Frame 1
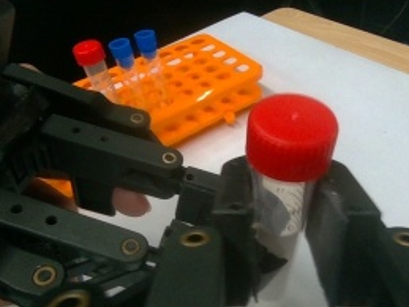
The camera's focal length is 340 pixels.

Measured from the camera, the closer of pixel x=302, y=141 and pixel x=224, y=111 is pixel x=302, y=141.
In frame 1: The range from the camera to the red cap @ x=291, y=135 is 75 mm.
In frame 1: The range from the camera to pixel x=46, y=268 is 94 mm.
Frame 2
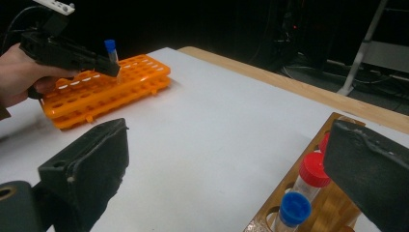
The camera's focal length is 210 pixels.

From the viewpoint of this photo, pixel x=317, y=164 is 135 mm away.
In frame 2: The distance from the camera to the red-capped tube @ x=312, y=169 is 132 mm.
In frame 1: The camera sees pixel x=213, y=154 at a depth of 341 mm.
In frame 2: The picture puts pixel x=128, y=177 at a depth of 288 mm.
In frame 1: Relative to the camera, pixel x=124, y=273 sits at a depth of 99 mm.
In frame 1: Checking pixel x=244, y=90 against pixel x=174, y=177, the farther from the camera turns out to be pixel x=244, y=90.
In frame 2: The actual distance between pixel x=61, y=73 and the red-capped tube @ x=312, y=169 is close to 373 mm.
